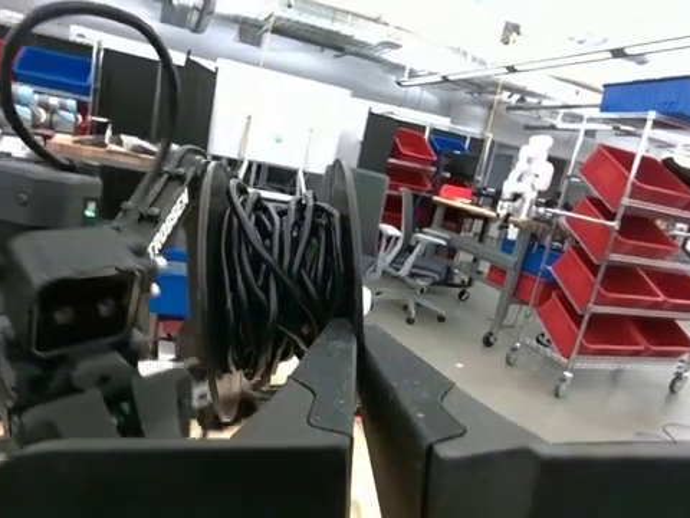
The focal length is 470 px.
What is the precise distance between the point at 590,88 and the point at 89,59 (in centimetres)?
503.1

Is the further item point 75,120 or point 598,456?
point 75,120

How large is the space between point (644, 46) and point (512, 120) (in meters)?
1.688

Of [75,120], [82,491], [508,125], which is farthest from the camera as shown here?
[508,125]

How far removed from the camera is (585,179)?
10.052 ft

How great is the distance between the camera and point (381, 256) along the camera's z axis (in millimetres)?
3328

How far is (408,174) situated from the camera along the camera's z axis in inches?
189.95

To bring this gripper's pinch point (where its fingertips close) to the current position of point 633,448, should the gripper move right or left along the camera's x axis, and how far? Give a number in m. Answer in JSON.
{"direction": "right", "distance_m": 0.020}

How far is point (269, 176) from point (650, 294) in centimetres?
363.1

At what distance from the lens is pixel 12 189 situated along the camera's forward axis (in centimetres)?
21.6

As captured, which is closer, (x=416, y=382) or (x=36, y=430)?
(x=416, y=382)

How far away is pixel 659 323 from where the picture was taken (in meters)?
3.350

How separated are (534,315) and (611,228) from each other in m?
0.939

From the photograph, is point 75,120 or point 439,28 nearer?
point 75,120

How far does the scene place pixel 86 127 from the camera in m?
3.182

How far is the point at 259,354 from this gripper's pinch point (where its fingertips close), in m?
0.026

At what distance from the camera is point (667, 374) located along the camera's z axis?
3.784 meters

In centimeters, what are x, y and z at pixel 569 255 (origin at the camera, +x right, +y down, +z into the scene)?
(145.9, -2.3, 314.0)

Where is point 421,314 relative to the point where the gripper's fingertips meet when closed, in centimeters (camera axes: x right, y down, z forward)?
(64.0, 45.1, 390.7)

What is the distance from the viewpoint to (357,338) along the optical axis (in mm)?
96

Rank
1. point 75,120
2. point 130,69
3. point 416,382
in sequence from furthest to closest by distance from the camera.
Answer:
1. point 130,69
2. point 75,120
3. point 416,382

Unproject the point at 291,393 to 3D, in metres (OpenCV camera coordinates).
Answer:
(-0.008, 0.020, 0.070)

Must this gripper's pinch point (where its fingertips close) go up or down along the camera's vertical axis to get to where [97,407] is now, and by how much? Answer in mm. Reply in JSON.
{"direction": "down", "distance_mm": 42}

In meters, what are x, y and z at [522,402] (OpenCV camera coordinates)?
(1.032, 0.838, 2.791)

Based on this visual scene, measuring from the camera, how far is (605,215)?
9.650 ft

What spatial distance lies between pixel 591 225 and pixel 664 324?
1042mm

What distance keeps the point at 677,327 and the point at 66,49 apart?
5286 millimetres
